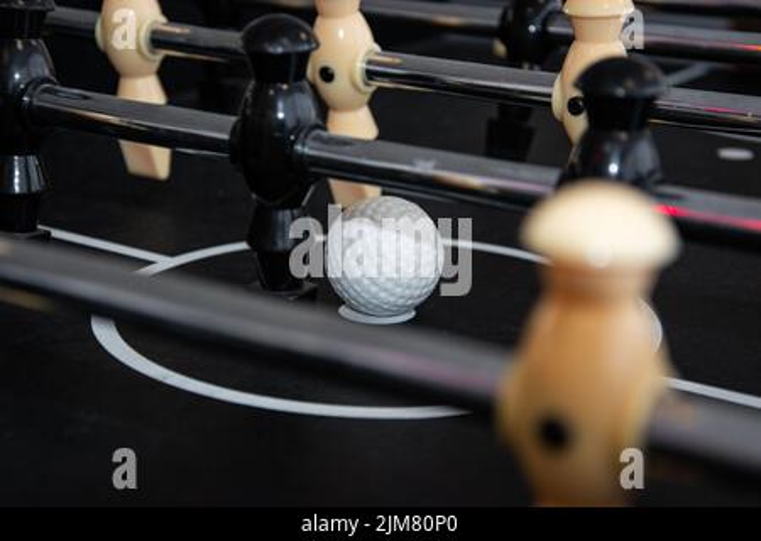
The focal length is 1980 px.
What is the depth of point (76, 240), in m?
0.83
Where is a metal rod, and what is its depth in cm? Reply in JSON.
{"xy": [428, 171], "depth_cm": 62.5}
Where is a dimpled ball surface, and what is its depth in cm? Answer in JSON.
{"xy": [384, 257], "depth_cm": 70.9}
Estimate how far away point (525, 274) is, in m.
0.79
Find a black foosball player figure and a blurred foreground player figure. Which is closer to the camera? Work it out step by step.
Black foosball player figure: at (274, 144), depth ≈ 66.5 cm
Blurred foreground player figure: at (589, 344), depth ≈ 43.3 cm
Depths: 43.3 < 66.5
Closer to the camera: blurred foreground player figure
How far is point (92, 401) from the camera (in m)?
0.65
